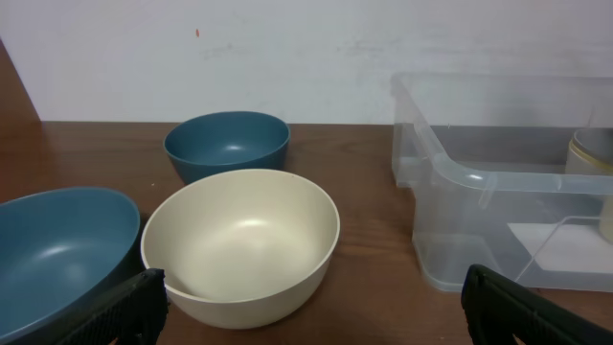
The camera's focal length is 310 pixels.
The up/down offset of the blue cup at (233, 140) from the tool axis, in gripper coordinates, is 4 inches down.
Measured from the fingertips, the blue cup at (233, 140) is 17 inches away.
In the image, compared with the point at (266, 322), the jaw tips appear higher.
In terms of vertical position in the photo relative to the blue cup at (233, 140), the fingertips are further down.
